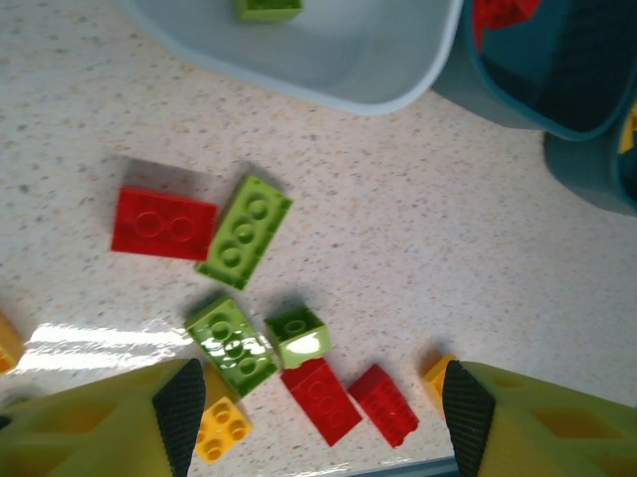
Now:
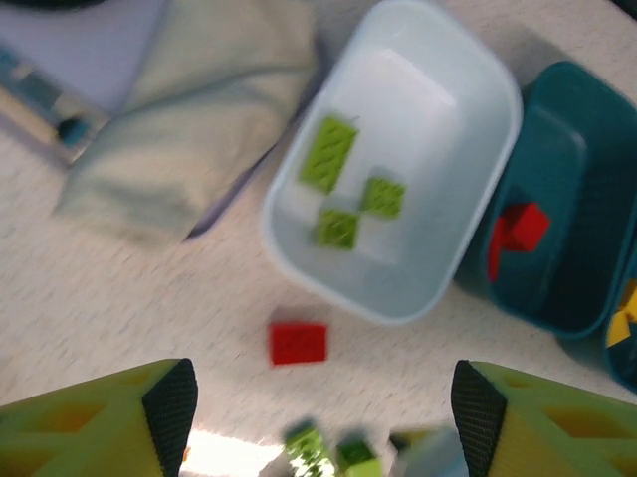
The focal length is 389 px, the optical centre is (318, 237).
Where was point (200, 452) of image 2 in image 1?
[51, 353]
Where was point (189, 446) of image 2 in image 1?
[27, 347]
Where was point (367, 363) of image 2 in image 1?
[298, 202]
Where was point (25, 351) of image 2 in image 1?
out of view
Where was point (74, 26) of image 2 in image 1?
out of view
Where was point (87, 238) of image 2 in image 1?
out of view
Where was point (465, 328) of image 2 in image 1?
[433, 148]
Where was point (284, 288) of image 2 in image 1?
[141, 86]
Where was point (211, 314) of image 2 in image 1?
[8, 134]
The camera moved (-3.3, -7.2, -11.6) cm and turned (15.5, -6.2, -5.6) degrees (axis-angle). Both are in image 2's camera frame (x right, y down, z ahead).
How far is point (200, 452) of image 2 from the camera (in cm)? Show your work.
In image 1: (51, 353)
Lens distortion: small
Without the rotation = (51, 353) rotated by (-15.5, 6.2, 5.6) degrees = (68, 440)
Disparity in x = 68 - 200 = -132 px
Pixels from centre = 68 - 318 = -250 px
Depth = (focal length * move right - pixels from centre * move ahead) / disparity = (389 * (-3.3) - (-250) * (-11.6)) / (-132) = (-1283.7 - 2900) / (-132) = -4183.7 / (-132) = 31.7 cm
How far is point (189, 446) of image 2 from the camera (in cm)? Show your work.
In image 1: (27, 347)
Lens distortion: small
Without the rotation = (27, 347) rotated by (-15.5, 6.2, 5.6) degrees = (47, 429)
Disparity in x = 47 - 189 = -142 px
Pixels from centre = 47 - 318 = -271 px
Depth = (focal length * move right - pixels from centre * move ahead) / disparity = (389 * (-3.3) - (-271) * (-11.6)) / (-142) = (-1283.7 - 3143.6) / (-142) = -4427.3 / (-142) = 31.2 cm
